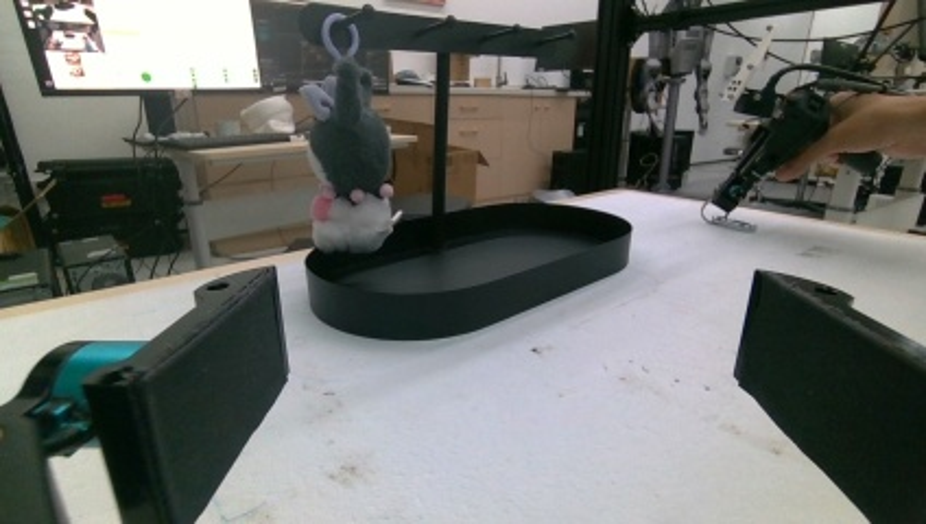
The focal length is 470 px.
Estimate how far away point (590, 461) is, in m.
0.182
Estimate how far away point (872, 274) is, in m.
0.390
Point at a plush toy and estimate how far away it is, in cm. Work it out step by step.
Location: (348, 136)
Opposite edges: (308, 160), (388, 152)
Size in the image = sqrt((388 - 308)^2 + (160 - 152)^2) = 80 px
True size ≈ 5.5 cm
Depth = focal length * true size / size in the image = 470 * 5.5 / 80 = 32.3 cm
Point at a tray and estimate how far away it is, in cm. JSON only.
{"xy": [468, 267], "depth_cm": 39.4}
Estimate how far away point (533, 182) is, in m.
3.518
